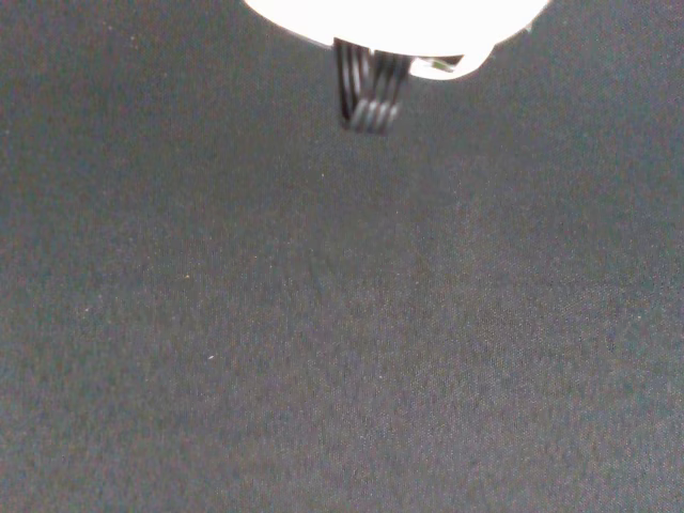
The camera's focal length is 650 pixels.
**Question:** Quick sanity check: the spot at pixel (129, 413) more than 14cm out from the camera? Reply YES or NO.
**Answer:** YES

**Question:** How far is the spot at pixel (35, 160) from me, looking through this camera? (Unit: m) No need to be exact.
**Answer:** Roughly 0.22m from the viewpoint.

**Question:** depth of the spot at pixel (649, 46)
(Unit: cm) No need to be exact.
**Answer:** 22cm, roughly.

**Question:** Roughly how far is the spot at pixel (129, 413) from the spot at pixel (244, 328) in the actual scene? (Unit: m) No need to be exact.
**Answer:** approx 0.05m

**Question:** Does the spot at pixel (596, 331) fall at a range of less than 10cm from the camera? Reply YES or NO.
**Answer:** NO

